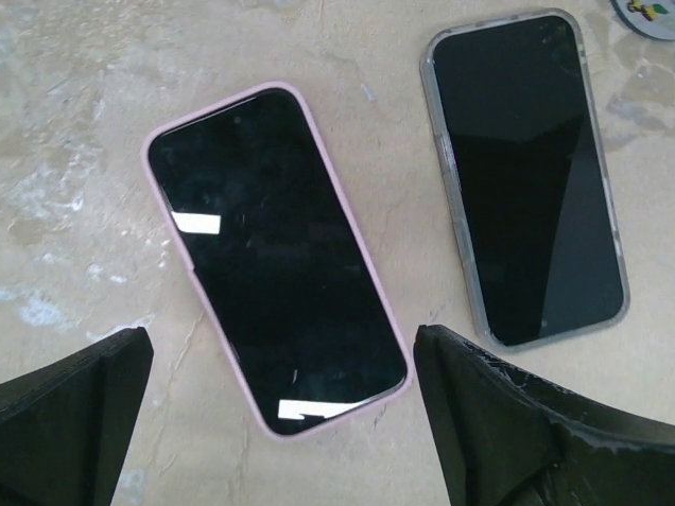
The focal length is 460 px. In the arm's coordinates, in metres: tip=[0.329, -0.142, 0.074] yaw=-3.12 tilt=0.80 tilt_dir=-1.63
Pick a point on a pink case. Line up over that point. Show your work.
Pink case: at (275, 260)
Going straight down, the gripper lands at: (279, 311)
Error right in the picture: about -0.002 m
Error up in the picture: about 0.023 m
Picture right, in the arm's axes = (cos(yaw), sin(yaw)) = (cos(-3.12), sin(-3.12)) = (-1.000, -0.022)
Picture up, in the arm's axes = (-sin(yaw), cos(yaw)) = (0.022, -1.000)
Move = error right * picture right + error up * picture up = -0.002 * (-1.000, -0.022) + 0.023 * (0.022, -1.000) = (0.003, -0.023) m
Goal = tip + move = (0.329, -0.142) + (0.003, -0.023) = (0.332, -0.165) m
Distance to move = sqrt(0.003^2 + (-0.023)^2) = 0.023 m
Lined up before the move (within 0.02 m)? 0.023 >= 0.02, so no
